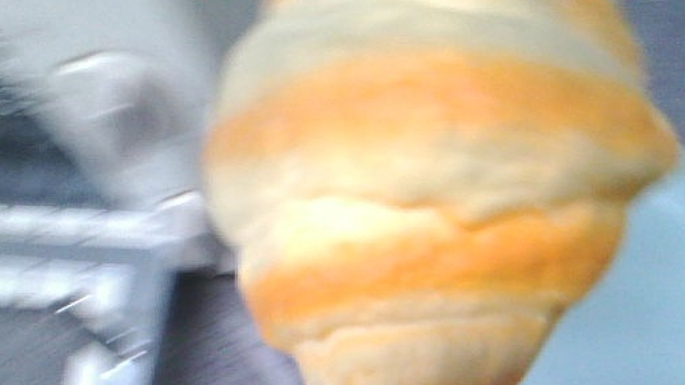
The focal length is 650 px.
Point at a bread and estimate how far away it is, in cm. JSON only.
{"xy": [427, 209], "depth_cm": 9.8}
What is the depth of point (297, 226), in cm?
10.2
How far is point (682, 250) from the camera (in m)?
0.353
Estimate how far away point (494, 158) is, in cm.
10.0
